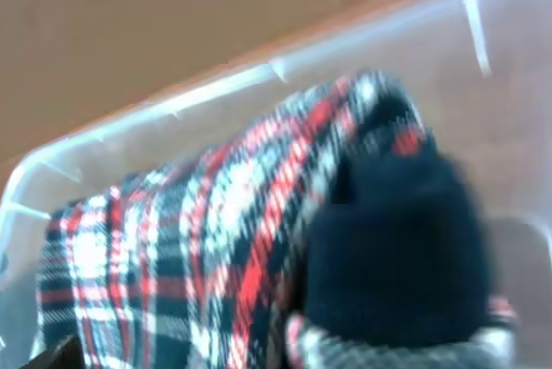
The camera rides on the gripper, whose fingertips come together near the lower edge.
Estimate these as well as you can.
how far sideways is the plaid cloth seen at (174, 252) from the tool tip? Approximately 1.8 cm to the left.
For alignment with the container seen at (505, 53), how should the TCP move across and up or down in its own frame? I'd say 7.3 cm to the right and 6.4 cm up.
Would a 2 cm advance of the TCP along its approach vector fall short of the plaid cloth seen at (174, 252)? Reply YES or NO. YES
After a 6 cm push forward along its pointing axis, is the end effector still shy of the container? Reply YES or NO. NO
